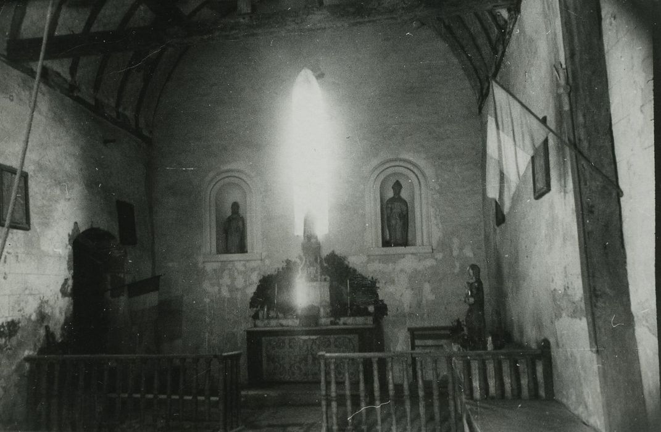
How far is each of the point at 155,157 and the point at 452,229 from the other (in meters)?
5.98

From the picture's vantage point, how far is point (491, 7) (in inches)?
232

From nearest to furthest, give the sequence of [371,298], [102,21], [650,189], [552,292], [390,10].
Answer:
[650,189] < [552,292] < [390,10] < [102,21] < [371,298]

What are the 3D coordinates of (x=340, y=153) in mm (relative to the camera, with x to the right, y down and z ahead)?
(201, -1200, 9648)

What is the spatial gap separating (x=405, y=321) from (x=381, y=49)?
5.17 meters

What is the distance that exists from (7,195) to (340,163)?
5.47 meters

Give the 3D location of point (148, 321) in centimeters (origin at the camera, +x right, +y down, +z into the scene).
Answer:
(-336, 195, 929)

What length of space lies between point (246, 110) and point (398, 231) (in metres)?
3.82

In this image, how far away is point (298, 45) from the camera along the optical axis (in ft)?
32.7

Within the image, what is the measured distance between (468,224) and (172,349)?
236 inches

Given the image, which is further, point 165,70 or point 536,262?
point 165,70

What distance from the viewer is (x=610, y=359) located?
3650mm

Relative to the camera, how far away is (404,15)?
5961 mm

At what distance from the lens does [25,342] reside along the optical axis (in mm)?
6258

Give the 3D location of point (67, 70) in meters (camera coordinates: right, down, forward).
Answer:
(-3.90, -2.16, 7.46)

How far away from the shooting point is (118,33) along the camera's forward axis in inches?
251

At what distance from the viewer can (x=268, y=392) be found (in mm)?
7375

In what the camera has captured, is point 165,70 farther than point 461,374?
Yes

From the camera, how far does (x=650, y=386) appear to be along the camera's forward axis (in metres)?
3.47

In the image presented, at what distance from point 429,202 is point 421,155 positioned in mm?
893

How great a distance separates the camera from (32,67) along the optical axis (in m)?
6.73

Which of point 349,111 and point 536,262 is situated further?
point 349,111

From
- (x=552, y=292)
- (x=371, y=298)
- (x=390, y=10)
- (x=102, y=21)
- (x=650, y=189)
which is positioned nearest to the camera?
(x=650, y=189)
